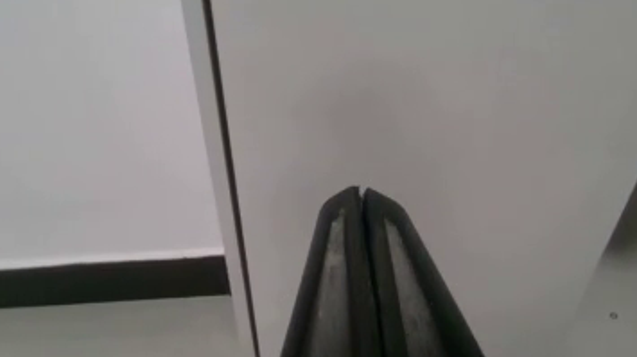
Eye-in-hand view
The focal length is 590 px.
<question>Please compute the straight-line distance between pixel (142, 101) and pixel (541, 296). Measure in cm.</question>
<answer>40.8 centimetres.</answer>
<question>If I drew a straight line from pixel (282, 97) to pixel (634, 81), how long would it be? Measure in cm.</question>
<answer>17.5 centimetres.</answer>
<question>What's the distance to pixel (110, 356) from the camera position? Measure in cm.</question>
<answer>69.1 centimetres.</answer>
